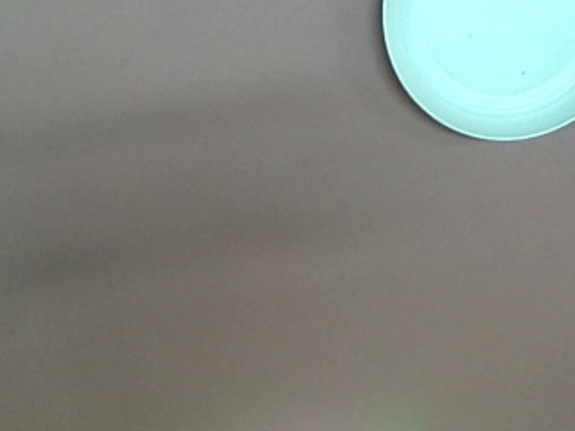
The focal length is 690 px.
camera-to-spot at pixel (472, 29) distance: 58.5 centimeters.
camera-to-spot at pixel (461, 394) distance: 71.8 centimeters.
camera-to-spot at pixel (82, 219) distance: 67.2 centimeters.
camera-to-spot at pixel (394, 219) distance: 65.5 centimeters.
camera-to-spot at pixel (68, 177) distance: 65.7 centimeters.
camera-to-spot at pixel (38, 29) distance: 61.1 centimeters.
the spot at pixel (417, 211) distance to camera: 65.1 centimeters.
